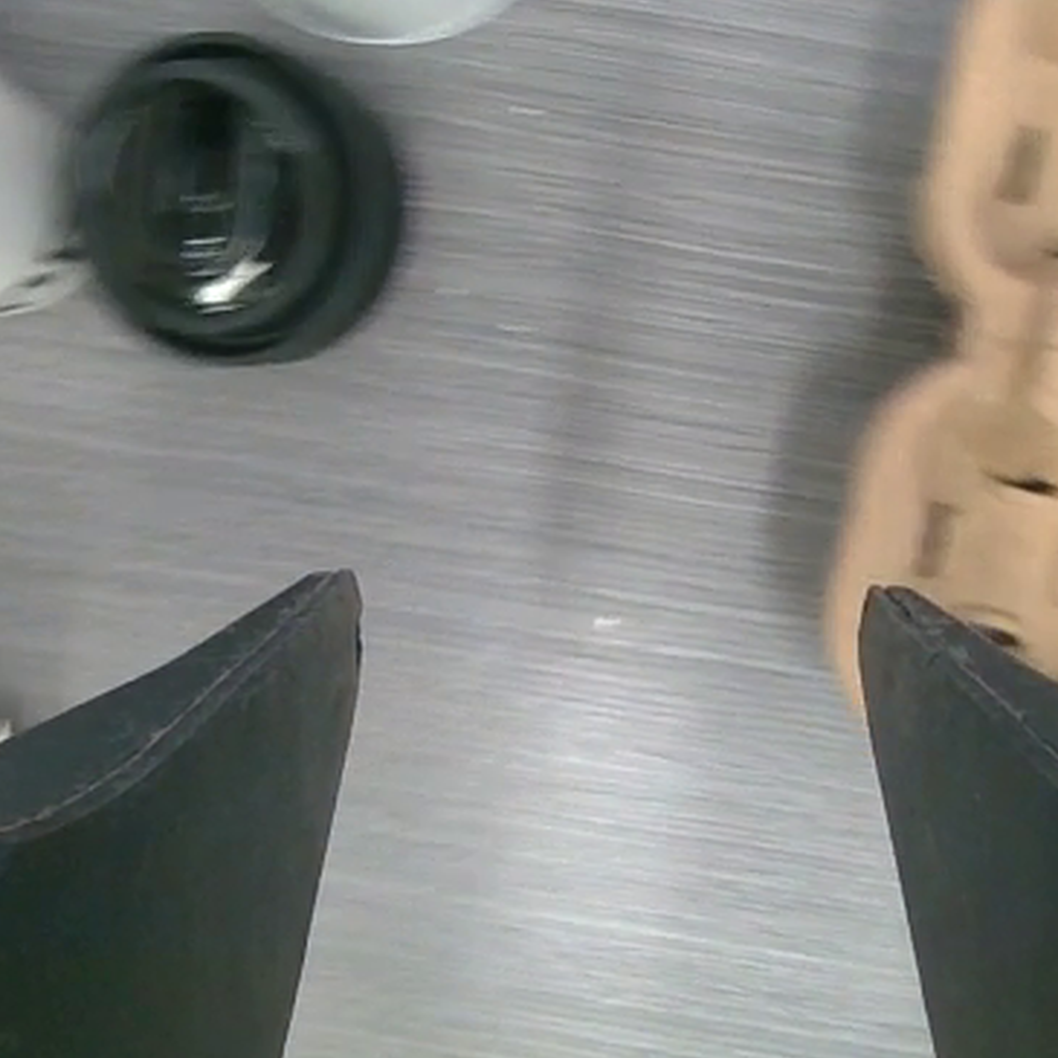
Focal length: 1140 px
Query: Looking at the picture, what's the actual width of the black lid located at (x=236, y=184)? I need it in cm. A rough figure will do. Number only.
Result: 8
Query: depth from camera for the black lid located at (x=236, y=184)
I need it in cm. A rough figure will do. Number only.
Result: 29
